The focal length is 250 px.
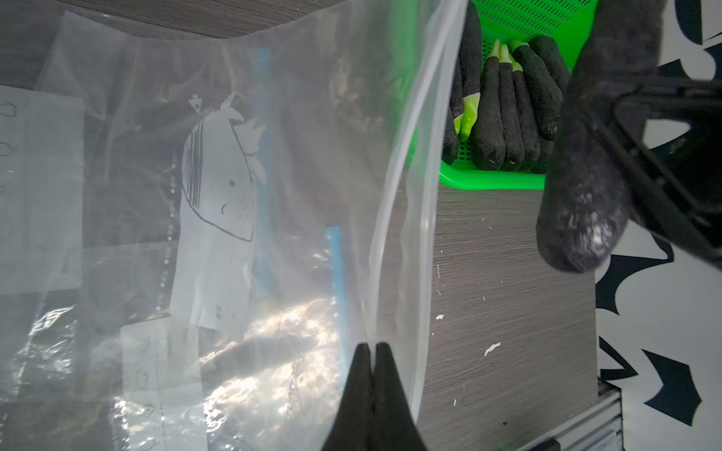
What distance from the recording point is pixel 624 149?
11.2 centimetres

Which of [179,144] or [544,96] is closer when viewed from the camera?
[179,144]

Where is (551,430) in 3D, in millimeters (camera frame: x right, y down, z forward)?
(307, 335, 421)

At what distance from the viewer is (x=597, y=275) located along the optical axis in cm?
53.1

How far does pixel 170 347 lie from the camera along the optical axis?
0.211 m

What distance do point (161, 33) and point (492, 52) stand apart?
1.249 feet

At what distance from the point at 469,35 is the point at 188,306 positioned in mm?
405

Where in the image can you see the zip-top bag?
(234, 218)

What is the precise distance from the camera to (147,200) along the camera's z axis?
210 mm

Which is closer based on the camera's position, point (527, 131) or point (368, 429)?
point (368, 429)

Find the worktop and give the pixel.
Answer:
(508, 293)

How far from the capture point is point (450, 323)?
34.0cm

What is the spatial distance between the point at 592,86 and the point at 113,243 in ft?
1.068

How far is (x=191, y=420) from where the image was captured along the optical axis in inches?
8.46

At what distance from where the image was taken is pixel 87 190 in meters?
0.196

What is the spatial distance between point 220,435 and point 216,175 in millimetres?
216

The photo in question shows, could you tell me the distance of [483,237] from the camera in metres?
0.370

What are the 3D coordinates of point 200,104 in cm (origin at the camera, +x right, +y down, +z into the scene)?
(-15.0, -9.5, 22.7)

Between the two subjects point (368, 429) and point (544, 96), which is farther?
point (544, 96)
